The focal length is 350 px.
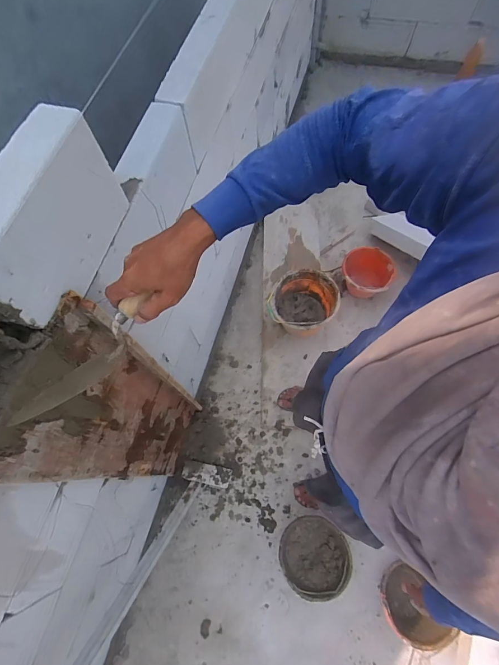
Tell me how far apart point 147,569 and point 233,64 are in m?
1.65

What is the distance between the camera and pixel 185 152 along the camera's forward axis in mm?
900

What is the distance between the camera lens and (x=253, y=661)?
1.19 m

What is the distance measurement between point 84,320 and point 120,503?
75.9 cm

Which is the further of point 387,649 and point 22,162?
point 387,649

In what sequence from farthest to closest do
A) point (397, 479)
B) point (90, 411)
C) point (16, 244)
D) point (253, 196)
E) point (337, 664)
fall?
point (337, 664) > point (90, 411) > point (16, 244) > point (253, 196) > point (397, 479)

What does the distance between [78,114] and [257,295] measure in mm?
1316

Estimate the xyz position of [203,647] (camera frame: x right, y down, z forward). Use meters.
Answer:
(-0.167, 1.135, 1.241)

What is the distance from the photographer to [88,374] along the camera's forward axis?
1.484 feet

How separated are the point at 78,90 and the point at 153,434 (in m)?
1.51

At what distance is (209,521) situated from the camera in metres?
1.40

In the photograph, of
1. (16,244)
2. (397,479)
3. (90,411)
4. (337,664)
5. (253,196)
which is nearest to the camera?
(397,479)

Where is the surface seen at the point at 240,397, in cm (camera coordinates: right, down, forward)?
(-4.1, 29.7, 158.6)

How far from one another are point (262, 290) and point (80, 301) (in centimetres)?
126.5

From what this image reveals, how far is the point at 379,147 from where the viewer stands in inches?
13.65

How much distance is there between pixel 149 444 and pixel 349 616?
959 millimetres

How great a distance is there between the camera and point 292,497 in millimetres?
1406

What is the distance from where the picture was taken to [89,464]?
762 mm

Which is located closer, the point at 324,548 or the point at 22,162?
the point at 22,162

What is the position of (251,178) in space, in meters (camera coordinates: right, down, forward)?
(0.003, -0.182, 0.410)

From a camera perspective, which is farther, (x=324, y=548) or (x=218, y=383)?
(x=218, y=383)

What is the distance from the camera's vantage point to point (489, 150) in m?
0.23

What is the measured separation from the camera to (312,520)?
1.25 metres
